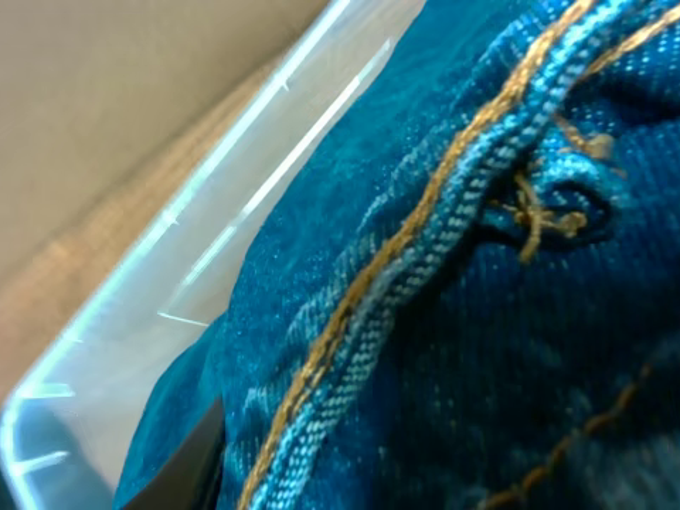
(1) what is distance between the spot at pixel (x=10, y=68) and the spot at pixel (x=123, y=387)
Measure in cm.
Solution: That's roughly 22.6 cm.
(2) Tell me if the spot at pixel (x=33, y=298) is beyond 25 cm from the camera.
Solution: yes
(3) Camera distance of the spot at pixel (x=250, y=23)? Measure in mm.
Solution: It's about 351 mm away.
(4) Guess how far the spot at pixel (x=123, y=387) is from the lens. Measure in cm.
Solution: Maybe 24.6 cm.
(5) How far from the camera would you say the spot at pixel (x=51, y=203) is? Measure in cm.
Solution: Depth: 40.3 cm.
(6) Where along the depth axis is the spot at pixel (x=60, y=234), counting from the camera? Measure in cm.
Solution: It's 44.5 cm away.
